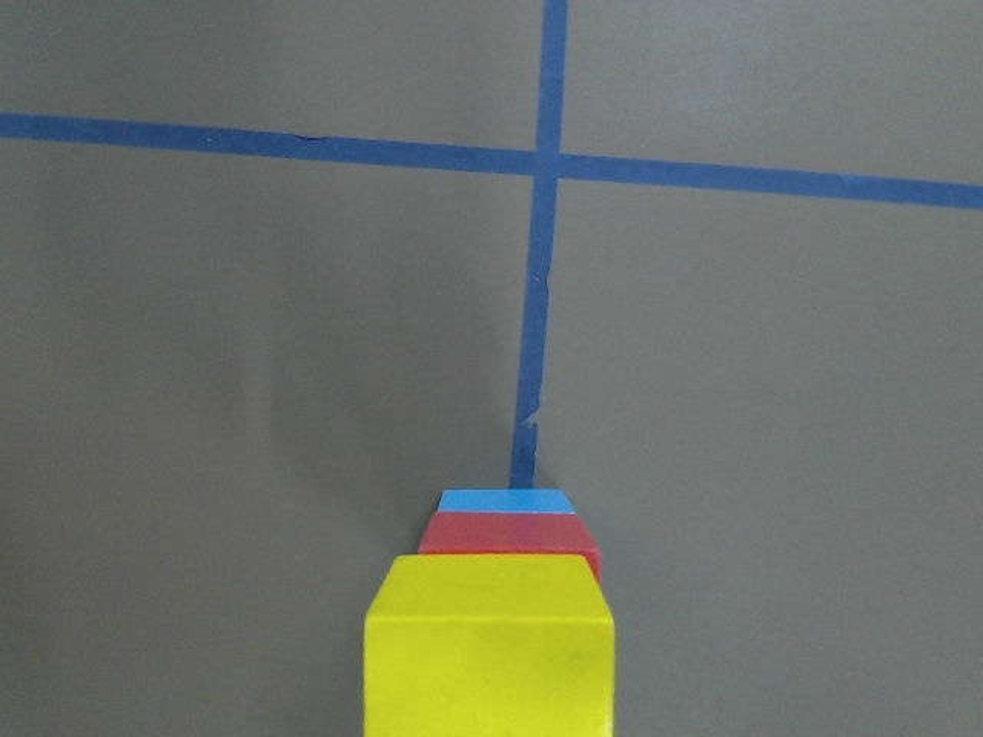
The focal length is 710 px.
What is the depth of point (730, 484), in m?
0.293
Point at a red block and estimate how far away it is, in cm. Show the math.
Pixel: (446, 541)
Endpoints: (429, 524), (598, 549)
Span in the image = √((598 - 429)² + (549 - 524)²) = 171 px
Actual span ≈ 5.3 cm
Depth = focal length · actual span / span in the image = 710 · 5.3 / 171 = 22.0 cm
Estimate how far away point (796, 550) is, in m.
0.294
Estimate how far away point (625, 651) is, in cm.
29.3
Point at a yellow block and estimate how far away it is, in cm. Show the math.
Pixel: (489, 645)
Endpoints: (364, 645), (613, 645)
Span in the image = 613 - 364 = 249 px
Actual span ≈ 5.2 cm
Depth = focal length · actual span / span in the image = 710 · 5.2 / 249 = 14.8 cm
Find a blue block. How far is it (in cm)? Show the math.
Pixel: (541, 498)
Endpoints: (441, 501), (569, 501)
Span in the image = 569 - 441 = 128 px
Actual span ≈ 4.8 cm
Depth = focal length · actual span / span in the image = 710 · 4.8 / 128 = 26.6 cm
